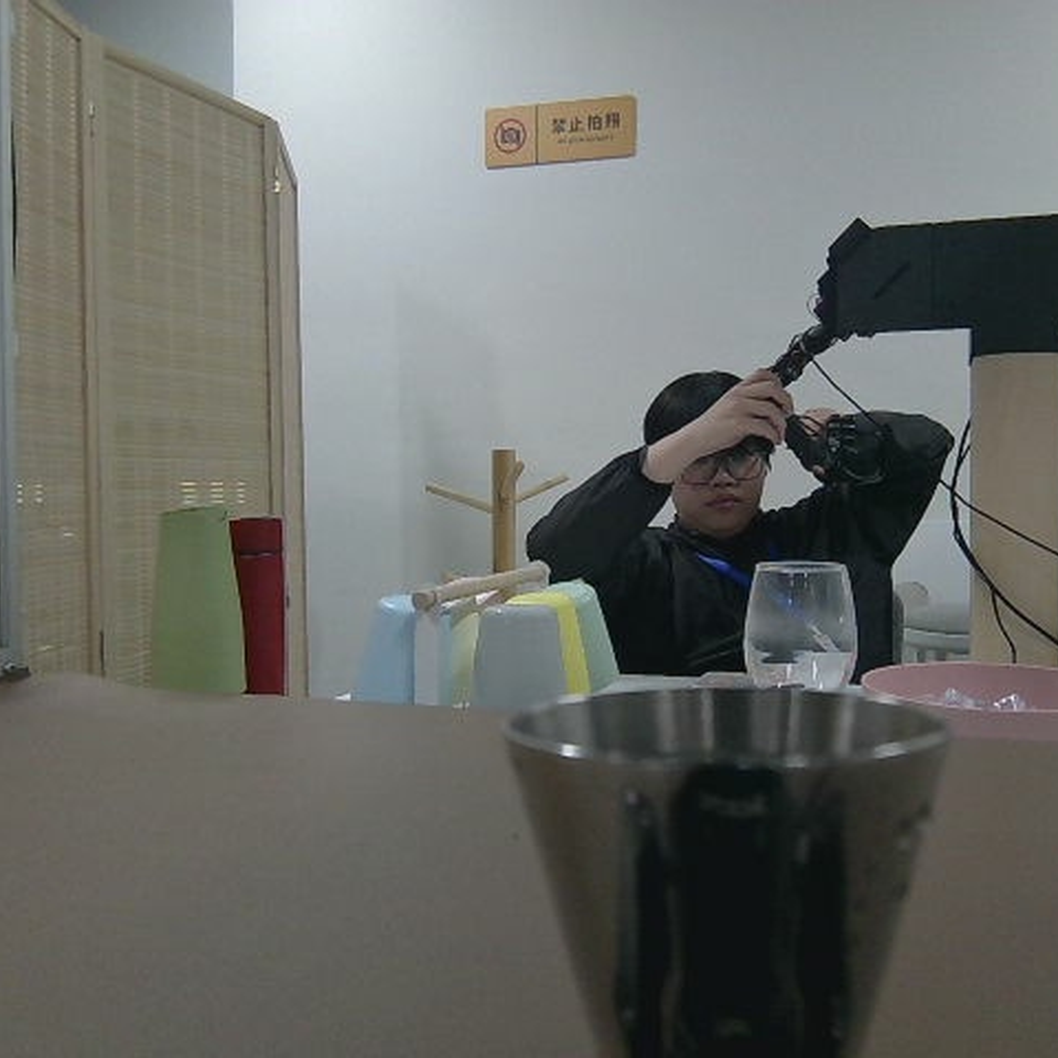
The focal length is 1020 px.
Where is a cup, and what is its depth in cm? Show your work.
Pixel: (801, 629)
Opposite edges: (746, 624), (856, 624)
Apparent size = 856 - 746 = 110 px
Actual size ≈ 7.5 cm
Distance = focal length × actual size / apparent size = 1020 × 7.5 / 110 = 69.5 cm
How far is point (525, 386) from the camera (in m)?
2.629
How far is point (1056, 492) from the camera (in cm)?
113.9
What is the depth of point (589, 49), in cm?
255.9
